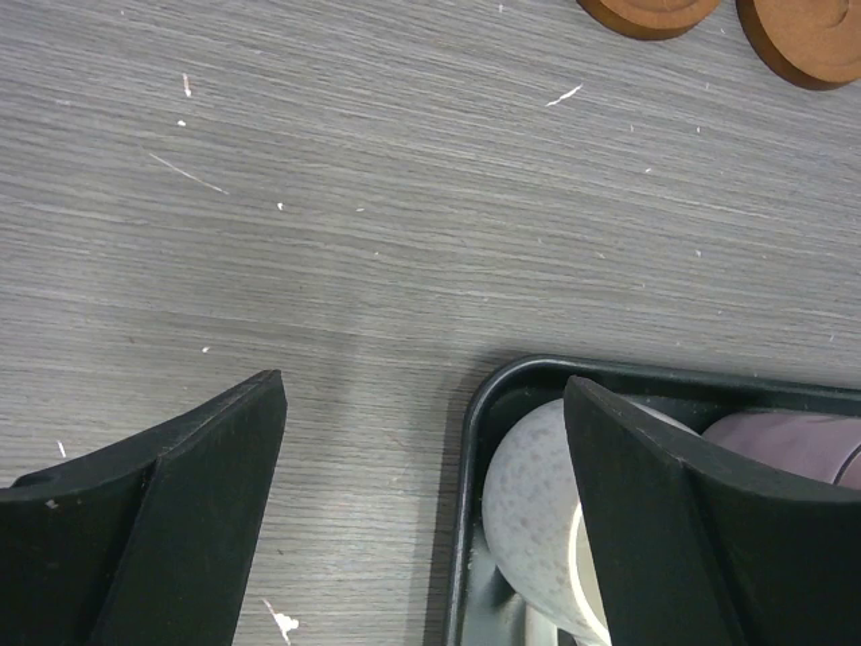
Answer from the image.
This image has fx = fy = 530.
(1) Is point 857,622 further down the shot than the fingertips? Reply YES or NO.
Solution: YES.
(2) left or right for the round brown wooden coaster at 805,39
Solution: right
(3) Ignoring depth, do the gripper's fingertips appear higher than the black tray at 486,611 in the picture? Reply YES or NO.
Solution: YES.
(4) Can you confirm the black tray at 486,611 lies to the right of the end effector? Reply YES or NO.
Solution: YES.
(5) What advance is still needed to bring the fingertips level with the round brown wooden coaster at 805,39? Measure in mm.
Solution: 242
